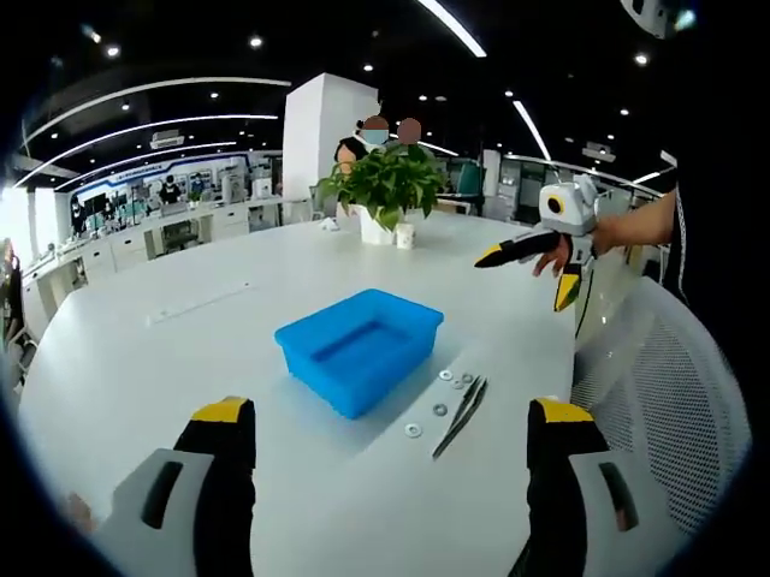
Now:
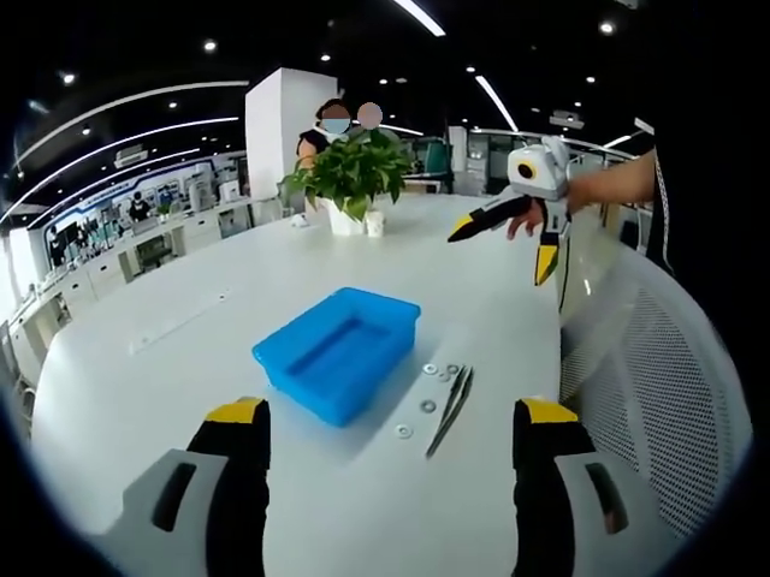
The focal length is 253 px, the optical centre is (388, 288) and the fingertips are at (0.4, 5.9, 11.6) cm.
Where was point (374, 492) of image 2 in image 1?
[378, 485]
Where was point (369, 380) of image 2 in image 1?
[386, 378]
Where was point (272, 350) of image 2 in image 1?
[294, 336]
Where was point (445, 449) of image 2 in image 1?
[452, 451]
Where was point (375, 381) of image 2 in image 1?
[392, 380]
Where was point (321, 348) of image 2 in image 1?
[342, 343]
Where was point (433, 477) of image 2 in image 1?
[440, 476]
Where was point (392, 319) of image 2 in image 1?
[415, 323]
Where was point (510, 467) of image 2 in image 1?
[524, 466]
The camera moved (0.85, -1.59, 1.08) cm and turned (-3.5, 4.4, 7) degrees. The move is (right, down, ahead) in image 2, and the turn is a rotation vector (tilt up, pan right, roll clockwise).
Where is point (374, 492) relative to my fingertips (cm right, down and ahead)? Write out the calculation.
Same point in image 1: (378, 485)
Lens distortion: too large to triangulate
Estimated depth ~ 15.1 cm
Right of the camera ~ -1.1 cm
Down from the camera ~ 16.1 cm
From the fingertips = (right, down, depth) - fingertips = (-1.1, 16.1, 15.1) - (0.4, 5.9, 11.6) = (-1.5, 10.2, 3.5) cm
Is that point where the fingertips would close? no
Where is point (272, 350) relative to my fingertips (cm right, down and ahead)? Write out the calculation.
Same point in image 1: (294, 336)
Lens distortion: too large to triangulate
Estimated depth ~ 25.4 cm
Right of the camera ~ -12.8 cm
Down from the camera ~ 6.9 cm
From the fingertips = (right, down, depth) - fingertips = (-12.8, 6.9, 25.4) - (0.4, 5.9, 11.6) = (-13.2, 1.0, 13.8) cm
Is that point where the fingertips would close? no
